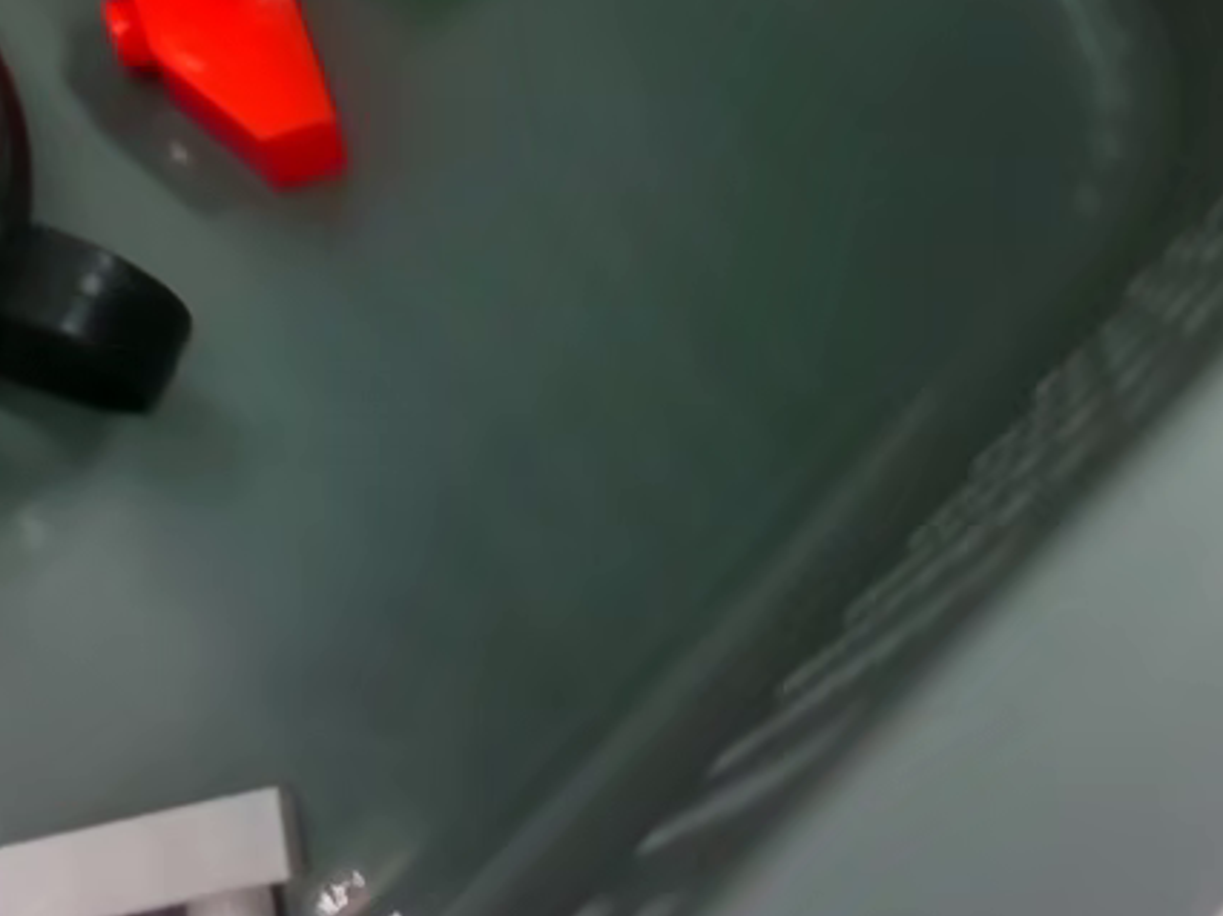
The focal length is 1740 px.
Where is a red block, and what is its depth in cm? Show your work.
Position in the image: (205, 15)
Edges: (165, 79), (306, 30)
Apparent span = sqrt((306 - 165)^2 + (79 - 30)^2) = 149 px
Physical span ≈ 1.8 cm
Depth = focal length * physical span / apparent span = 1740 * 1.8 / 149 = 21.0 cm
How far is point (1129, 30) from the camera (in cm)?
22.6
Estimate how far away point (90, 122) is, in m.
0.22
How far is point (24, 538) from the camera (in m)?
0.21
